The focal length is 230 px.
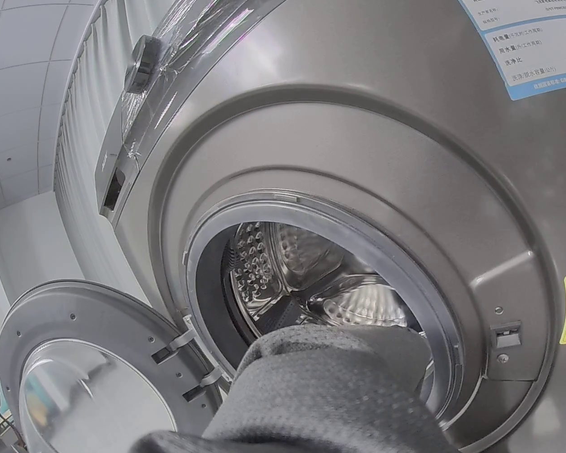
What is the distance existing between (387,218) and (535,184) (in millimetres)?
85

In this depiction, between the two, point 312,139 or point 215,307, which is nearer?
point 312,139

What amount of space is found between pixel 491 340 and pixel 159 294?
16.49 inches

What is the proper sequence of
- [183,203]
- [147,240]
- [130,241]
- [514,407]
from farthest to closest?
1. [130,241]
2. [147,240]
3. [183,203]
4. [514,407]

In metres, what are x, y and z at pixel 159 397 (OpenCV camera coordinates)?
(-0.205, 0.250, 0.291)

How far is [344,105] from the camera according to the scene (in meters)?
0.127

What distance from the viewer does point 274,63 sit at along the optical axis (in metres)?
0.138

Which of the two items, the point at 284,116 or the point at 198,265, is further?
the point at 198,265

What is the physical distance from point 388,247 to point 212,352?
318 millimetres

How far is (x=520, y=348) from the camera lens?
0.090 metres

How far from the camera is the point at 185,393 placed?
299 millimetres

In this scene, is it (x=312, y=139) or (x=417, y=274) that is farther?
(x=312, y=139)

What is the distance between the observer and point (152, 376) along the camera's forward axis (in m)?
0.294

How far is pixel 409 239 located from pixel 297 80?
118mm

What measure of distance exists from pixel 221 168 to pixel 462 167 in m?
0.180

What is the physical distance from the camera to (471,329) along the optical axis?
0.112 meters

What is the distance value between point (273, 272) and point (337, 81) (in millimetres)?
520

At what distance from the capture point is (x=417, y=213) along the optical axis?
123 mm

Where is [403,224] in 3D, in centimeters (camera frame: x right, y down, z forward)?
(7.2, -0.3, 12.9)

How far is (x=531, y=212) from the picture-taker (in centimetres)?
7.8

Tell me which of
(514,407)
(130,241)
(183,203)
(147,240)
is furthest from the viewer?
(130,241)

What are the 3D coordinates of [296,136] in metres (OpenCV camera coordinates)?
(0.008, -0.060, 0.155)

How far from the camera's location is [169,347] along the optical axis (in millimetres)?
309
